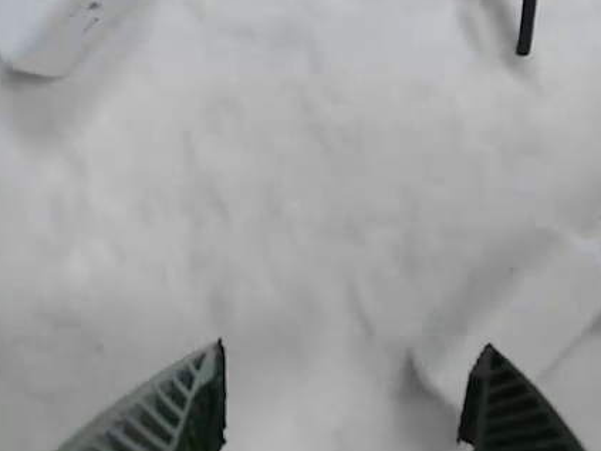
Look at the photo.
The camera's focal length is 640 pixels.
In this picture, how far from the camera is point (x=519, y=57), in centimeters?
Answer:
approximately 15.4 cm
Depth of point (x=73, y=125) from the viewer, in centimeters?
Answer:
approximately 16.0 cm
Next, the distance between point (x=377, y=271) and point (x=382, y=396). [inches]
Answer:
approximately 1.3 in
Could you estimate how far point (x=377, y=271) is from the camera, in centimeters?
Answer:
approximately 16.3 cm
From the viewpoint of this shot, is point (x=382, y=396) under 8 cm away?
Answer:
no
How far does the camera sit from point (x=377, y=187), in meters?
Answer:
approximately 0.160 m
